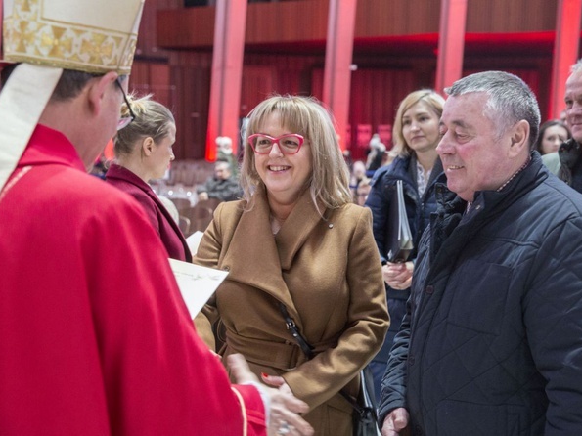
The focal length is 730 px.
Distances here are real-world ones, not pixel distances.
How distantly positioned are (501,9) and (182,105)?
8806 millimetres

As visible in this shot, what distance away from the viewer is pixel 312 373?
194 centimetres

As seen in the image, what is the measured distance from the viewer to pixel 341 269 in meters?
2.04

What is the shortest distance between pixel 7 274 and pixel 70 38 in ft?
1.23

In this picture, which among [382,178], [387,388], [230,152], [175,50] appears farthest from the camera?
[175,50]

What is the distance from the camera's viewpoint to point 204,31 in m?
18.6

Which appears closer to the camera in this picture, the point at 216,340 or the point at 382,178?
the point at 216,340

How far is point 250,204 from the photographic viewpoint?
2.22 meters

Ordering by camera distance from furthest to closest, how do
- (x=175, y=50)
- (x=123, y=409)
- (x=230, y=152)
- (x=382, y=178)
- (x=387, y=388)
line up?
(x=175, y=50) → (x=230, y=152) → (x=382, y=178) → (x=387, y=388) → (x=123, y=409)

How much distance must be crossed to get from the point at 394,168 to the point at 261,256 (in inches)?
58.5

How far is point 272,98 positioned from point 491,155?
0.78m

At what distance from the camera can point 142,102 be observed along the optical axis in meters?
2.60

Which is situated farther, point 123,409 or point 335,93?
point 335,93

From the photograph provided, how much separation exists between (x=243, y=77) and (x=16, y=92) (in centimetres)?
1926

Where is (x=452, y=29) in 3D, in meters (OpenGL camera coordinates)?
(3.17, 3.69, -14.18)

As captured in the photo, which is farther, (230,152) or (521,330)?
(230,152)

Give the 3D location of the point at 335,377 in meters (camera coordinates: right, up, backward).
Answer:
(0.12, -0.43, -1.95)

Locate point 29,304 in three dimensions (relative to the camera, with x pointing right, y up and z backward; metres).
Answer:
(-0.36, -0.12, -1.01)

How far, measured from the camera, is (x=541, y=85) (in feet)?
59.7

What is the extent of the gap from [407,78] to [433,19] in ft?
13.6

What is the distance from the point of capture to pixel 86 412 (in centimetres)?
102

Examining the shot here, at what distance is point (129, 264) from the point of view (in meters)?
1.05

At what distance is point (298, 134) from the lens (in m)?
2.16
